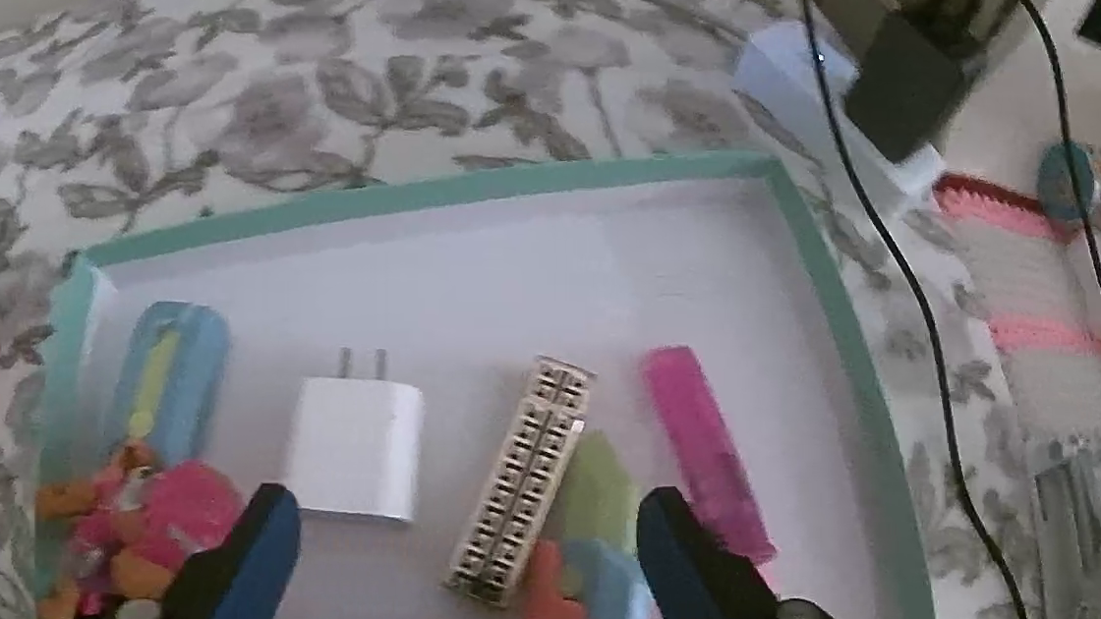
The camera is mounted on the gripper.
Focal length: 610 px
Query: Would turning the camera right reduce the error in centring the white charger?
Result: no
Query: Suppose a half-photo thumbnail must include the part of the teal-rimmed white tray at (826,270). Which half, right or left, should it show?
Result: right
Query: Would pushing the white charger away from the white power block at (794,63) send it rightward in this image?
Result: no
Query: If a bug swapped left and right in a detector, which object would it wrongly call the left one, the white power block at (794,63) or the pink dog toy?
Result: the white power block
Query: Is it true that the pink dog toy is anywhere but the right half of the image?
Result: yes
